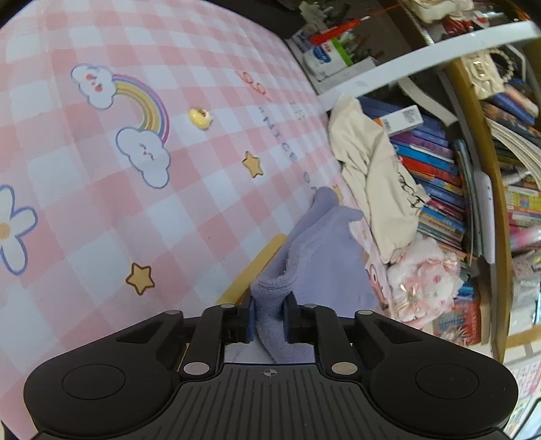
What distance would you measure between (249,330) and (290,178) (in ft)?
0.65

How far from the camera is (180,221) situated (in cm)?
14.4

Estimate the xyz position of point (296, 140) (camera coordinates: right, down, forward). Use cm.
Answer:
(3.2, -12.0, 31.2)

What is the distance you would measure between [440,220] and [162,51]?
64.9cm

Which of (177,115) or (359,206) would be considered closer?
(177,115)

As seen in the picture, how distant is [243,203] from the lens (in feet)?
0.64

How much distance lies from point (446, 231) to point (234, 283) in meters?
0.61

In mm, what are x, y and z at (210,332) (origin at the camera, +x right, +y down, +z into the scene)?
(-21, 34, 79)

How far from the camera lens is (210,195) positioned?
0.554ft

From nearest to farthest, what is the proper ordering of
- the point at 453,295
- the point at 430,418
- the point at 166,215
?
1. the point at 430,418
2. the point at 166,215
3. the point at 453,295

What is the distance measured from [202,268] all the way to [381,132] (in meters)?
0.45

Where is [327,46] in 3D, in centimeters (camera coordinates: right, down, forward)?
(12.9, -42.9, 45.6)

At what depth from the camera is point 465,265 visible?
0.55 meters

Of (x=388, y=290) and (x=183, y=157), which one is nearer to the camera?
(x=183, y=157)

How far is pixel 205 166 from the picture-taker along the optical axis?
0.566ft

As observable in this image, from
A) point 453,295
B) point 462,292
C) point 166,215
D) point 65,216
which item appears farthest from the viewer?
point 462,292

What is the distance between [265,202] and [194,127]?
3.46 inches

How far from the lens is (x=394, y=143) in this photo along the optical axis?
1.687 feet

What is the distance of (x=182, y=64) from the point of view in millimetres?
175

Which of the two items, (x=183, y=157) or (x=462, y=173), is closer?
(x=183, y=157)

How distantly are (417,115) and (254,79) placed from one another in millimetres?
357

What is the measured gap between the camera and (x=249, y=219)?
195mm

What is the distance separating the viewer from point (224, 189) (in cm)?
18.2
